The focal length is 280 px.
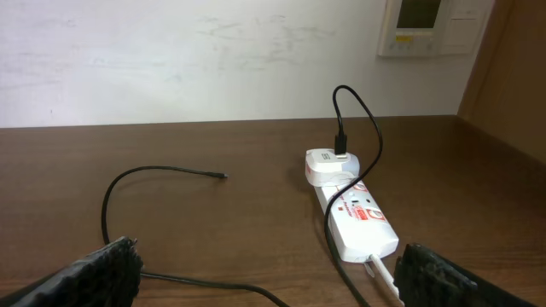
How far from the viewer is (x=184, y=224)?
343mm

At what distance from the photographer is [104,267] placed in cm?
7.6

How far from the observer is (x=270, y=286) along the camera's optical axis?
0.271 m

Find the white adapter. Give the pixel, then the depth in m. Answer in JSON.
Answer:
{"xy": [332, 166], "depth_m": 0.364}

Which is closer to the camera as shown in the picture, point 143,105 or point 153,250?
point 153,250

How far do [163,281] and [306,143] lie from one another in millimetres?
350

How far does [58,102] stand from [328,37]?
22.44 inches

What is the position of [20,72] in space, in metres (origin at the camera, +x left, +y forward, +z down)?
(0.480, 0.527, -0.155)

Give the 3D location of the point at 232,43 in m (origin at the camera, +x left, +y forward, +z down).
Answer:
(0.075, 0.546, -0.215)

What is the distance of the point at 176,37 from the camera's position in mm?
529

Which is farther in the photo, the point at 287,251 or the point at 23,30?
the point at 23,30

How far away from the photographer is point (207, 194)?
39.6 cm

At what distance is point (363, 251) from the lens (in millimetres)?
289

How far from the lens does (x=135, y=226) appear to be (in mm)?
338

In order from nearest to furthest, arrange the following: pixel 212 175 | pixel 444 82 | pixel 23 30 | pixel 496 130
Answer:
1. pixel 212 175
2. pixel 23 30
3. pixel 496 130
4. pixel 444 82

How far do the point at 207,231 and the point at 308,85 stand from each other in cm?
39.8

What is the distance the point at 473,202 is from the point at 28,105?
820 mm

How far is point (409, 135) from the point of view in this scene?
0.579m
